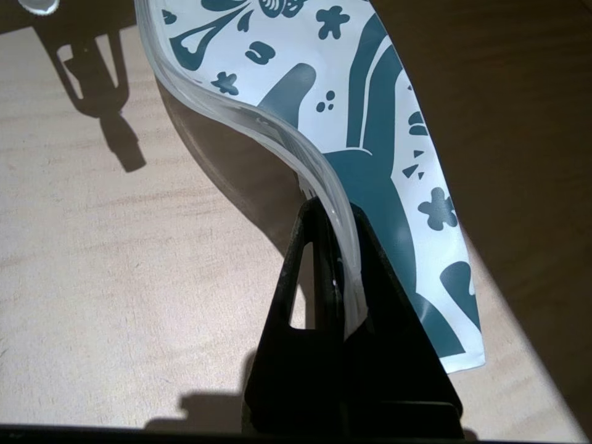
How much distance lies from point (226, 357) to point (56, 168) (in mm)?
115

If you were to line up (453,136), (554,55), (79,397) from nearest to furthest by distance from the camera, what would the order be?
(79,397) → (453,136) → (554,55)

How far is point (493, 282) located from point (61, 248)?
0.593 ft

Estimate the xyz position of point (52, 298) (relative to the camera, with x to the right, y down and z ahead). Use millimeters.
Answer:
(-95, 30, 153)

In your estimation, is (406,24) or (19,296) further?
(406,24)

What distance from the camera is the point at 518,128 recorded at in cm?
20.3

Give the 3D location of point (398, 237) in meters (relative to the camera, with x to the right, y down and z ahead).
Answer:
(0.034, 0.005, 0.133)

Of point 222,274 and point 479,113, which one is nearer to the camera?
point 222,274

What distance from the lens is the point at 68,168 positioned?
0.583 feet

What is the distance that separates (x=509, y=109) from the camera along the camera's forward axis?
20.8 centimetres

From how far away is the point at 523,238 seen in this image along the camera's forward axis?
0.177m

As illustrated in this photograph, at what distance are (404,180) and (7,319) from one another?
0.157 m

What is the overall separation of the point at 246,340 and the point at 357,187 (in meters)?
0.071

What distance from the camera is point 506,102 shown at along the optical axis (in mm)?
210

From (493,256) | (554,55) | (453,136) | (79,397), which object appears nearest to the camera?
(79,397)

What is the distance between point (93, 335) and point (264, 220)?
0.080 meters

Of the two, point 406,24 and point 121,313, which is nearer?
point 121,313

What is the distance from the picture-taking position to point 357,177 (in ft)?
0.465

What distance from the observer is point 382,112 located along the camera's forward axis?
0.491 feet

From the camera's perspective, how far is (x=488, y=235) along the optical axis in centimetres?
17.7

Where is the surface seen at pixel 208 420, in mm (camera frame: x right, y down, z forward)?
(-31, 70, 138)

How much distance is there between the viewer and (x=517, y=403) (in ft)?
0.484

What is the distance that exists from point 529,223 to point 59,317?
202 millimetres
